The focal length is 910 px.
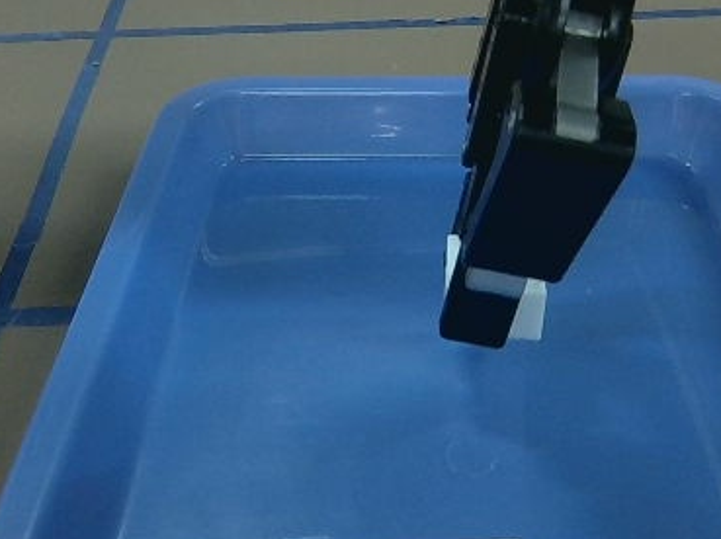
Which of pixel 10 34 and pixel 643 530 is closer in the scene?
pixel 643 530

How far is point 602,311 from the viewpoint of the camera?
344 mm

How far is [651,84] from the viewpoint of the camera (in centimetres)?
41.3

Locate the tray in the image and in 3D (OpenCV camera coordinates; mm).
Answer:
(327, 422), at (-11, 52, 307)

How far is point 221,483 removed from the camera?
28.9cm

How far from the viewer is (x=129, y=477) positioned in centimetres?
29.0

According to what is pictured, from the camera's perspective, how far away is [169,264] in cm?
35.3

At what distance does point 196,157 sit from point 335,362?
0.419 ft

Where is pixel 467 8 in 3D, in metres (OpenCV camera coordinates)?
(0.064, -0.156, 0.550)

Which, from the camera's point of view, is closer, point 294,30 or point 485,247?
point 485,247

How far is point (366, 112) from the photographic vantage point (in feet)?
1.372

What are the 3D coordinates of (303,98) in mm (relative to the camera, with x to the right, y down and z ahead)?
(-26, -78, 417)

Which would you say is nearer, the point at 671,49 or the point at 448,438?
the point at 448,438

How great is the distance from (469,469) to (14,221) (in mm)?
235

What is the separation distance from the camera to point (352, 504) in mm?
281

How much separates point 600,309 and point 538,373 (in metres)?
0.043

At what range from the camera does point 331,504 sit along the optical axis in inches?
11.09

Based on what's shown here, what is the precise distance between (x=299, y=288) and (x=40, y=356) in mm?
101
